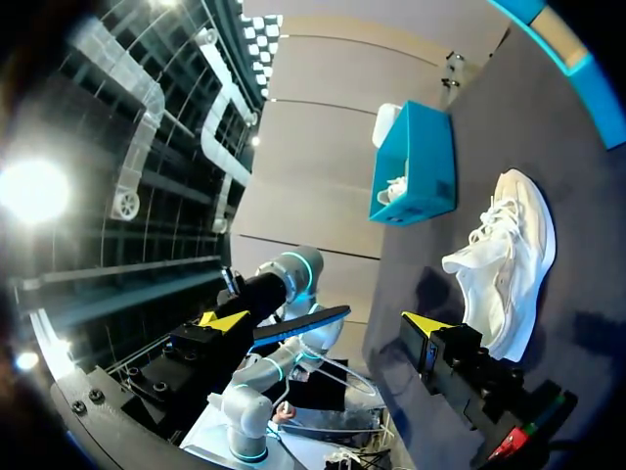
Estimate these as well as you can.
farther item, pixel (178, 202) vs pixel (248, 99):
Pixel (248, 99).
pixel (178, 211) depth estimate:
16 ft.
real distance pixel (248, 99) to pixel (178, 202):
13 ft.
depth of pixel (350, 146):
6 ft.
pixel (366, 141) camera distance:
6 ft.
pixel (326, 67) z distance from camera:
5 ft.
